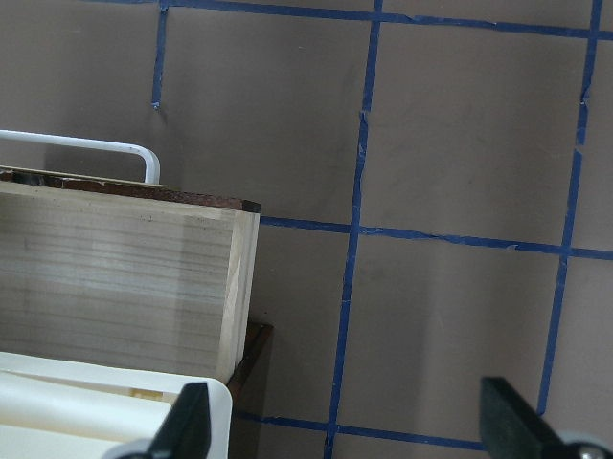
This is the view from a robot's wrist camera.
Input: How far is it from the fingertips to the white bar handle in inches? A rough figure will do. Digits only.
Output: 11
